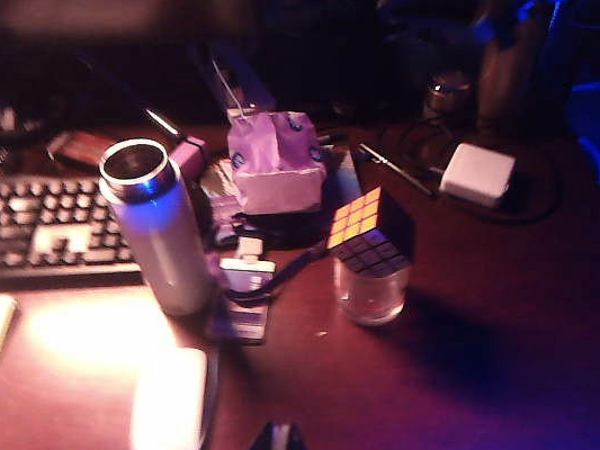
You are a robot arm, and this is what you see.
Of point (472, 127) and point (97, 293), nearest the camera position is point (97, 293).
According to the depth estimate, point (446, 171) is 66cm from the camera.
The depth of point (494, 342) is 53cm.
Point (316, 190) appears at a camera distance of 61cm.
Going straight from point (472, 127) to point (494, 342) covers 36cm.
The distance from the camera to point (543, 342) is 52cm.
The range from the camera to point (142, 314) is 57cm.
